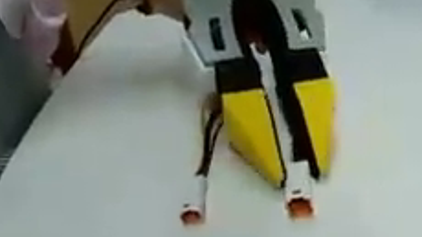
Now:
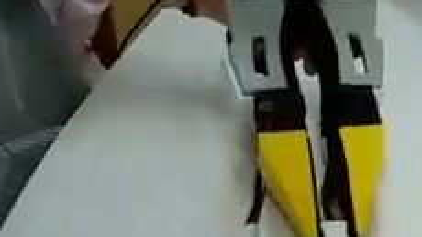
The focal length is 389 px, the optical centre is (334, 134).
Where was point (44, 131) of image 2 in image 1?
[12, 134]
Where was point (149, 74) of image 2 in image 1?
[112, 64]
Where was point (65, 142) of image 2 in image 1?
[31, 139]
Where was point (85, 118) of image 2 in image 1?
[48, 116]
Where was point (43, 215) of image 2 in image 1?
[14, 203]
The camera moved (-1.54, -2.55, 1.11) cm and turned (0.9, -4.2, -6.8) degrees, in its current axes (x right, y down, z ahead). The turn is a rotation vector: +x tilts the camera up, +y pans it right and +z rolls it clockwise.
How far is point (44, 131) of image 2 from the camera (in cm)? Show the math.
In image 1: (12, 134)
Lens distortion: too large to triangulate
Depth ≈ 26.6 cm
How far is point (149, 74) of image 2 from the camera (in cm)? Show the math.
In image 1: (112, 64)
Lens distortion: too large to triangulate
Depth ≈ 34.0 cm
